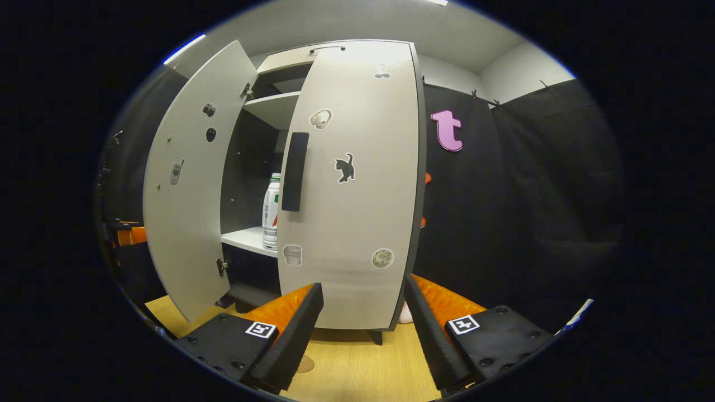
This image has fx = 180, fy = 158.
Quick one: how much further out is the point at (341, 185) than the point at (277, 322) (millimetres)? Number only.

272

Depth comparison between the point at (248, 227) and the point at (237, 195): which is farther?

point at (248, 227)

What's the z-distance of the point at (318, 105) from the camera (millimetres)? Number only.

337

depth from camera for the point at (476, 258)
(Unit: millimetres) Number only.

869

